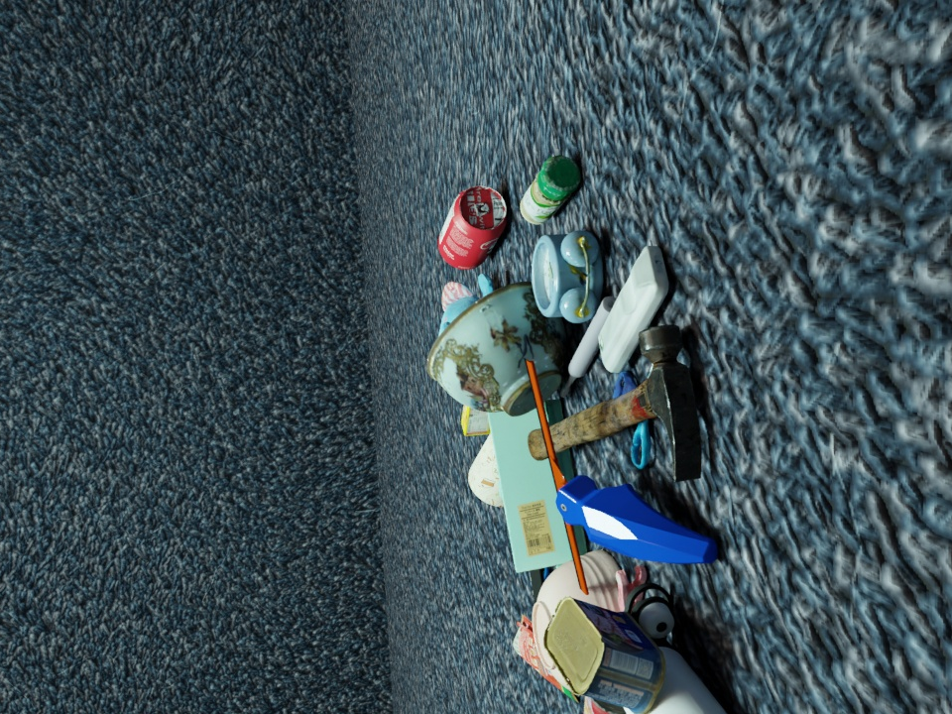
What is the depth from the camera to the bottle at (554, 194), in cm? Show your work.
Opposite edges: (573, 160), (525, 220)
Actual size across the view ≈ 8.0 cm
Size in the image = sqrt((573 - 525)^2 + (220 - 160)^2) = 77 px
Focal length ≈ 910 px
Distance = focal length * actual size / size in the image = 910 * 8.0 / 77 = 94.5 cm
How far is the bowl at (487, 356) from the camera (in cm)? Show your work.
Opposite edges: (458, 402), (560, 325)
Actual size across the view ≈ 13.8 cm
Size in the image = sqrt((560 - 458)^2 + (402 - 325)^2) = 128 px
Distance = focal length * actual size / size in the image = 910 * 13.8 / 128 = 98.1 cm
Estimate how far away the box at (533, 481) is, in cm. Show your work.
Opposite edges: (515, 416), (543, 568)
Actual size across the view ≈ 17.3 cm
Size in the image = sqrt((543 - 515)^2 + (568 - 416)^2) = 155 px
Distance = focal length * actual size / size in the image = 910 * 17.3 / 155 = 101.6 cm
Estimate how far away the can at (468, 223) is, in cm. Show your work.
Opposite edges: (492, 189), (451, 265)
Actual size across the view ≈ 11.8 cm
Size in the image = sqrt((492 - 451)^2 + (265 - 189)^2) = 86 px
Distance = focal length * actual size / size in the image = 910 * 11.8 / 86 = 124.9 cm
